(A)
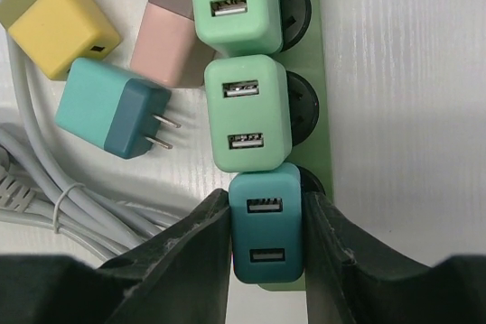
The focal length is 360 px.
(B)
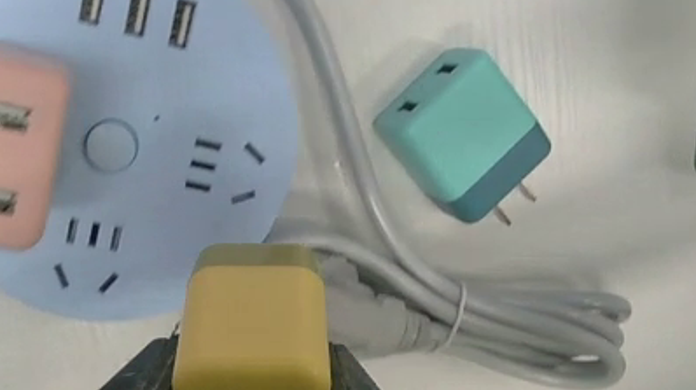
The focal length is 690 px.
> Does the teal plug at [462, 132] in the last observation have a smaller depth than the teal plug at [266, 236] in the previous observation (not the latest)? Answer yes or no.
No
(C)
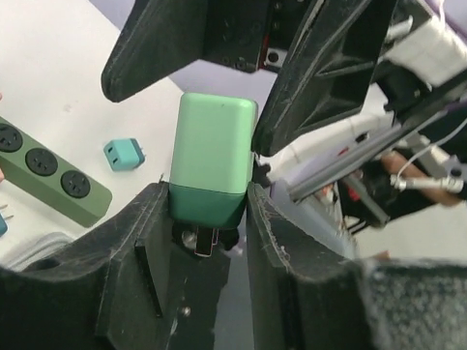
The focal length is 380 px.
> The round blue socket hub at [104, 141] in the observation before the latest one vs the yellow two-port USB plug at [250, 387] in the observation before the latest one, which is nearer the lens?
The yellow two-port USB plug
